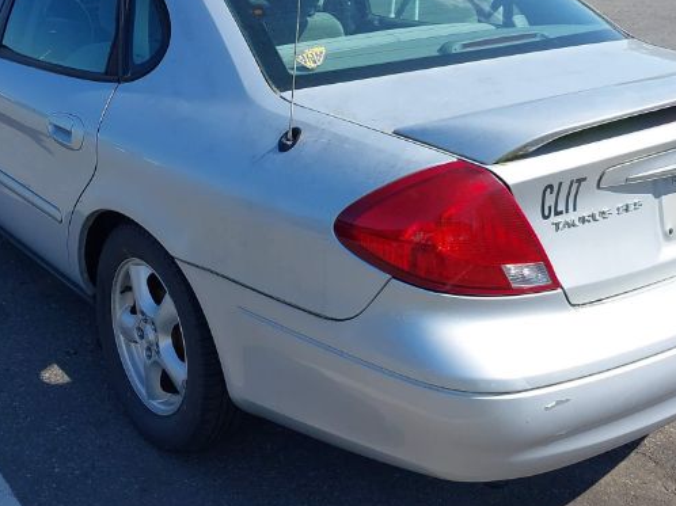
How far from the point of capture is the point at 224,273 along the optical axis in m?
2.58

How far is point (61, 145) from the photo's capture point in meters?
3.25

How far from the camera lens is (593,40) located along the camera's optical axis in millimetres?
3234

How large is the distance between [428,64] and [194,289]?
946mm

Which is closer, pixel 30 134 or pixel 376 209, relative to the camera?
pixel 376 209

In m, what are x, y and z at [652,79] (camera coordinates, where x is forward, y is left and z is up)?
(2.66, -0.86, 0.47)

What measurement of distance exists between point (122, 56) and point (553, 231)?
1.56m

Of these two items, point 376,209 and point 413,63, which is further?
point 413,63

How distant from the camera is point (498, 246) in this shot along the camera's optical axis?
2.22 metres

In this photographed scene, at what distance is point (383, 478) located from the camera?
9.98 feet

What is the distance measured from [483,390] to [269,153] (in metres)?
0.81

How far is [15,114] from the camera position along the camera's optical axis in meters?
3.54

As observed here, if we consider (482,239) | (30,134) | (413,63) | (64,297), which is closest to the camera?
(482,239)

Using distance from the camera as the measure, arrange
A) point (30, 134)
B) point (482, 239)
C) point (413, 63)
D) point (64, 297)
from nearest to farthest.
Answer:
point (482, 239) < point (413, 63) < point (30, 134) < point (64, 297)

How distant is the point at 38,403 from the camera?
3405 mm

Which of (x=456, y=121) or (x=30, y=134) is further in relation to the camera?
(x=30, y=134)

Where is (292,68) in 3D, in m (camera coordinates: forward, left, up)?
(2.77, 0.13, 0.52)

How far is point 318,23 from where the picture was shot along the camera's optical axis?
3.05m

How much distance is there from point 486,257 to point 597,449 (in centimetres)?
58

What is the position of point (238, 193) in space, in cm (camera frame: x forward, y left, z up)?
(251, 25, 15)

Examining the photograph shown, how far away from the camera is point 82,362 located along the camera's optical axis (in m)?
3.68

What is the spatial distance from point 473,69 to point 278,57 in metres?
0.56

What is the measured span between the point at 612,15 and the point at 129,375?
10521 mm
